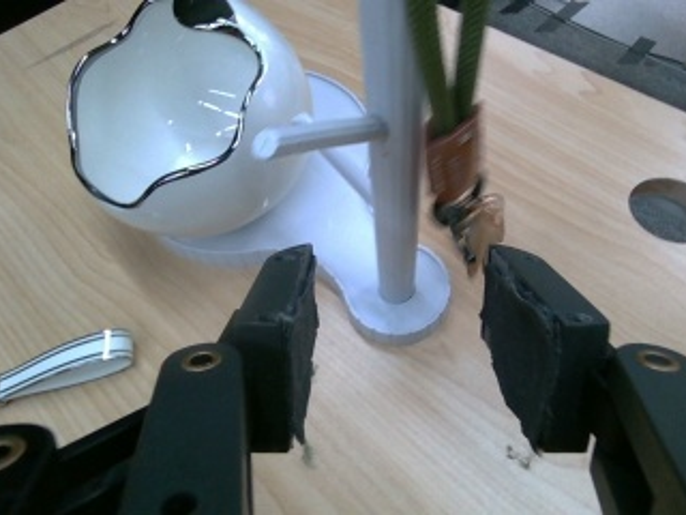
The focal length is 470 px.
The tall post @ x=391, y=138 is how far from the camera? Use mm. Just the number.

149

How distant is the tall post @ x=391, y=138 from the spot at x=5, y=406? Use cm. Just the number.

25.6

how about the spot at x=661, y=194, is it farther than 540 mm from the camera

no

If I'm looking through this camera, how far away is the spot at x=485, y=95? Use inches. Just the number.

13.4

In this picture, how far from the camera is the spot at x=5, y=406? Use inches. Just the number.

10.2

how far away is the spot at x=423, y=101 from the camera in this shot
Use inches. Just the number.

5.5

